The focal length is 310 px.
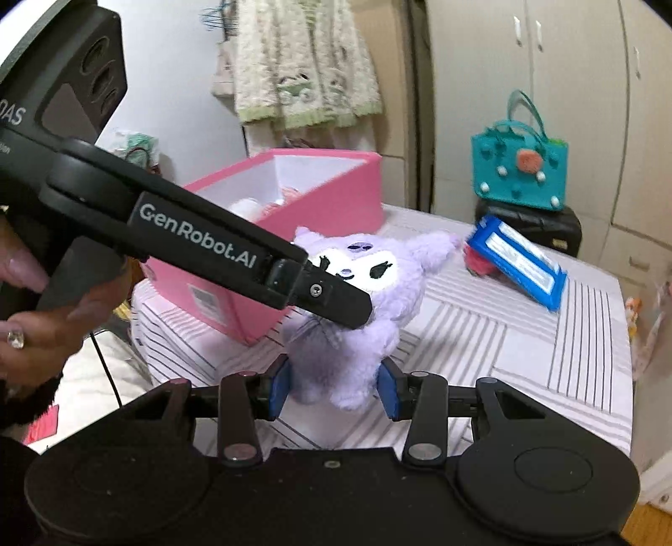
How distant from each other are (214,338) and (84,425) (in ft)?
1.514

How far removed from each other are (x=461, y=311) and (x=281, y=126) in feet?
3.021

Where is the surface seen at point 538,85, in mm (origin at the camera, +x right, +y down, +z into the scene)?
(658, -653, 662)

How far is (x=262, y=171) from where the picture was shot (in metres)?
0.488

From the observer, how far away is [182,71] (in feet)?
3.524

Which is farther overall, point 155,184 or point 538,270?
point 538,270

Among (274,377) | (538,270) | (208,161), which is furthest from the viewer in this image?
(208,161)

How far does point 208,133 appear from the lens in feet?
4.349

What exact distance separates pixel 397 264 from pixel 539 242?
2.788ft

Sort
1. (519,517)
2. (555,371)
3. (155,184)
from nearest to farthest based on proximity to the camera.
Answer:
(519,517) < (155,184) < (555,371)

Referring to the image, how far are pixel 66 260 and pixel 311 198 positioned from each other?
23.8 centimetres

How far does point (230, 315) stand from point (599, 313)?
1.308ft

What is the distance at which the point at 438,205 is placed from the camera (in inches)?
44.73

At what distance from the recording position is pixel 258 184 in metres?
0.489

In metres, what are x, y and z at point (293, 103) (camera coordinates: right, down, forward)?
(-0.123, -0.625, 0.901)

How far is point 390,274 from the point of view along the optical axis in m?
0.154

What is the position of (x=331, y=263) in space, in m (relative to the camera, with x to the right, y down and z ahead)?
(0.000, -0.015, 0.165)

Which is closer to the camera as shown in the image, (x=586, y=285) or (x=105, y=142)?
(x=586, y=285)

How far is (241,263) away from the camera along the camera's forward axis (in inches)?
3.17

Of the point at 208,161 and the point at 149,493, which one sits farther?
the point at 208,161

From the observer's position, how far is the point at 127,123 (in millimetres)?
1014

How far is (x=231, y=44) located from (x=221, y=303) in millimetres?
1367

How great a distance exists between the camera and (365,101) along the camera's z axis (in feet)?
3.337
